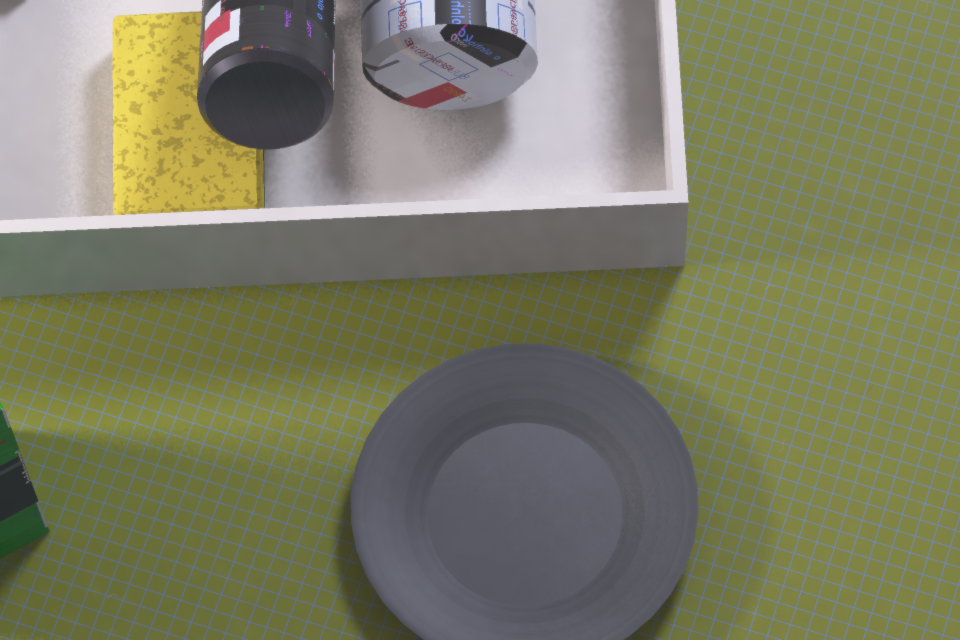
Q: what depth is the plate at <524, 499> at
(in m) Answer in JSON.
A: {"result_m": 1.87}
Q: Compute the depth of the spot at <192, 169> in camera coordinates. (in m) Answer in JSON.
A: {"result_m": 1.92}
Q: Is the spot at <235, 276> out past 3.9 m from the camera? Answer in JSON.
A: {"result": false}
